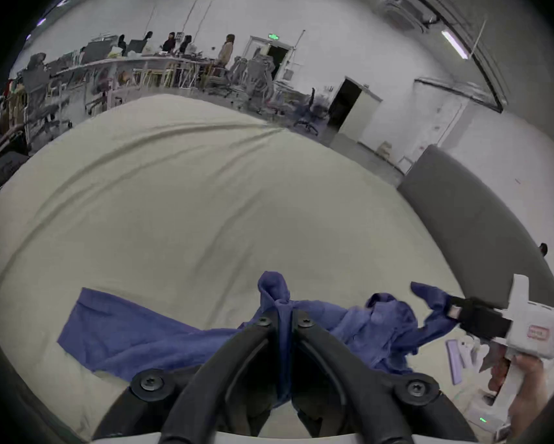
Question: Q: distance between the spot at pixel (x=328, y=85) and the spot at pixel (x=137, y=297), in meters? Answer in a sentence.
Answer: Measured point to point, the spot at pixel (x=328, y=85) and the spot at pixel (x=137, y=297) are 7.13 meters apart.

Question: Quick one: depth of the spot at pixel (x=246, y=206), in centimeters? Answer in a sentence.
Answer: Along the camera's viewing axis, the spot at pixel (x=246, y=206) is 43 centimeters out.

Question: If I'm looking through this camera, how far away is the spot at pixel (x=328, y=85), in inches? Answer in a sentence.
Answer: The spot at pixel (x=328, y=85) has a depth from the camera of 201 inches.

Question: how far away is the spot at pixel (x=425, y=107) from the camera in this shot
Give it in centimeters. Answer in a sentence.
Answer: The spot at pixel (x=425, y=107) lies at roughly 478 centimeters from the camera.

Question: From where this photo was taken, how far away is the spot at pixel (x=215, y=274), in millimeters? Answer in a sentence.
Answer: The spot at pixel (x=215, y=274) appears at a camera distance of 282 millimeters.

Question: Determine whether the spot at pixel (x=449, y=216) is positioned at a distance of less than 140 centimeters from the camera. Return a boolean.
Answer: true

